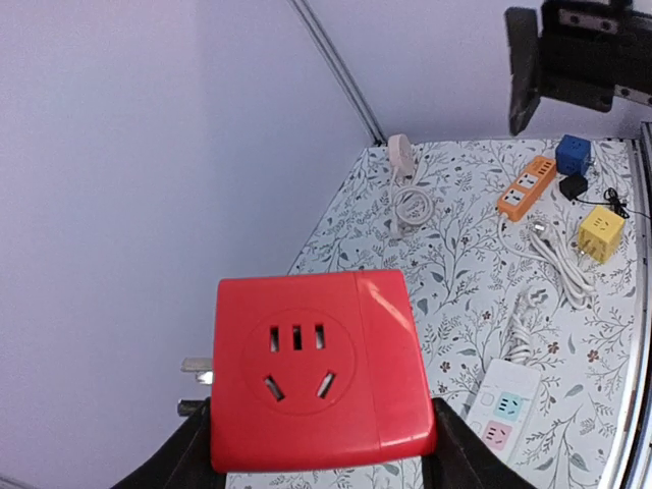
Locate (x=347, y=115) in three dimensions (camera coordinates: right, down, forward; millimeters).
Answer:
(69, -344, 926)

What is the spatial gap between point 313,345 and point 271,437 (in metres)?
0.03

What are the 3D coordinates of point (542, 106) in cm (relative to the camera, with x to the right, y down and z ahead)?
(50.5, -30.5, 65.1)

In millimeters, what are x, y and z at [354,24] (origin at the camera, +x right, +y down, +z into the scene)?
(76, -525, 740)

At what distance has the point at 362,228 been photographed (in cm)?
78.2

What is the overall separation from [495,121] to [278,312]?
2.833 feet

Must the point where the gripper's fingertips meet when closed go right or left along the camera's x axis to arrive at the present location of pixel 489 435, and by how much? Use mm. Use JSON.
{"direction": "right", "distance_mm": 213}

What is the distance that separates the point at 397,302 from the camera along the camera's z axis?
10.3 centimetres

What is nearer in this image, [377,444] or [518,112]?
[377,444]

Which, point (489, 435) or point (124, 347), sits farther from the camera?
point (124, 347)

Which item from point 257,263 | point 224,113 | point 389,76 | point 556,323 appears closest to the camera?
point 556,323

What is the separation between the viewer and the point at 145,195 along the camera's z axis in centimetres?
55.1

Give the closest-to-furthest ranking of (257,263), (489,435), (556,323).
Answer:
(489,435)
(556,323)
(257,263)

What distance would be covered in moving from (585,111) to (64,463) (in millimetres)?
1292

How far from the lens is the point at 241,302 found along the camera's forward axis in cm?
10.1

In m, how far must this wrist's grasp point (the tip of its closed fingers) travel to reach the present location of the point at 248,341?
0.03

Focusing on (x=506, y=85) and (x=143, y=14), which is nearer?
(x=143, y=14)

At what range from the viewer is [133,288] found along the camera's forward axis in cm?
54.8

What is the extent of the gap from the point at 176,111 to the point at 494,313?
0.65 metres

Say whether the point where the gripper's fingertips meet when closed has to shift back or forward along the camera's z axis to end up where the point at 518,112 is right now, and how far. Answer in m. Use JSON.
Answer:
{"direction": "forward", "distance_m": 0.059}

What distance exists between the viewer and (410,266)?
0.65 metres

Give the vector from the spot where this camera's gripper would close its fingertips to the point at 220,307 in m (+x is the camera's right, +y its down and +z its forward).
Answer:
(-0.031, -0.032, 0.008)

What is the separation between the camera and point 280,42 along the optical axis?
72.7cm

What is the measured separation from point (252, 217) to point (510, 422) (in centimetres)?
60.6

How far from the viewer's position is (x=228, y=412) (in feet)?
0.27

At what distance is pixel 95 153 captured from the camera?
47.5cm

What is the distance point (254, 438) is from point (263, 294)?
4.2 centimetres
